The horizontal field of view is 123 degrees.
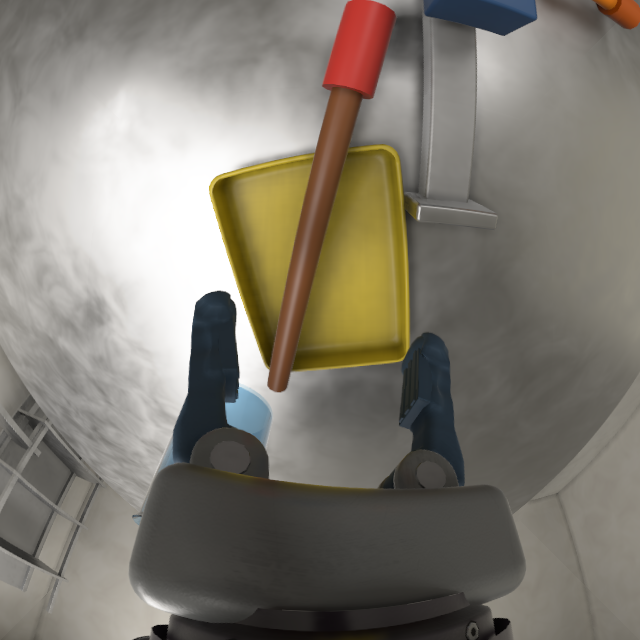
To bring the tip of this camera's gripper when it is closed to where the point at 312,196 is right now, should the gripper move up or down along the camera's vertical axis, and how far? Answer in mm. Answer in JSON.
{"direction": "up", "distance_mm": 67}

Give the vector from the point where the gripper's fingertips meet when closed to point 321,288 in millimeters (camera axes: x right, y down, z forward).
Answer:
(-1, -27, 84)

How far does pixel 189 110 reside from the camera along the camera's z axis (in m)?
0.14

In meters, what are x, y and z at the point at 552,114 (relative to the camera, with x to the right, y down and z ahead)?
(0.157, -0.139, 0.122)

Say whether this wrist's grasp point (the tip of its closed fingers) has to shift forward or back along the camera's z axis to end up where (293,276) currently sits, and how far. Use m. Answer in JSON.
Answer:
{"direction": "forward", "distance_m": 0.043}

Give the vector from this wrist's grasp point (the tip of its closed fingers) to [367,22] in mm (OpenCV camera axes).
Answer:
(19, -139, -39)

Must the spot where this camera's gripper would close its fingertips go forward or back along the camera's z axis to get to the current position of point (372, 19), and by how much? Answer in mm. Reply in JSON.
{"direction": "back", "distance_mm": 40}

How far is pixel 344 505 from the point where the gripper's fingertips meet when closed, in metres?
0.08

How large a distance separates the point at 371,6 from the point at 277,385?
23.9 centimetres

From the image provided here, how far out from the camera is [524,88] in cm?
11.7

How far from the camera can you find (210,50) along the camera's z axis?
0.12 m

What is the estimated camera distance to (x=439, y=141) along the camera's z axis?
0.439 feet

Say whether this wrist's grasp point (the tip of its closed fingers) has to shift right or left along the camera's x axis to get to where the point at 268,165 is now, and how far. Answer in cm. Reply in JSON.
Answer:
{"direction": "left", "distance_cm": 3.0}

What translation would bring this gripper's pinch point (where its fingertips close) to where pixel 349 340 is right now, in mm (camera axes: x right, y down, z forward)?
(21, 11, 107)

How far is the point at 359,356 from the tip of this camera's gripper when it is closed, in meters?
0.11

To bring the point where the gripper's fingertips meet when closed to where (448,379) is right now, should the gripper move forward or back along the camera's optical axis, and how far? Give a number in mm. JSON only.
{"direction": "back", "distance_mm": 19}

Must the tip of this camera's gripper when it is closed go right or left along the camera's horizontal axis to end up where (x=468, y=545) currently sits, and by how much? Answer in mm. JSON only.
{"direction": "right", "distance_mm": 24}

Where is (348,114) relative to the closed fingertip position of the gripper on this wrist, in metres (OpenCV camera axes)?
(0.011, -0.102, -0.007)
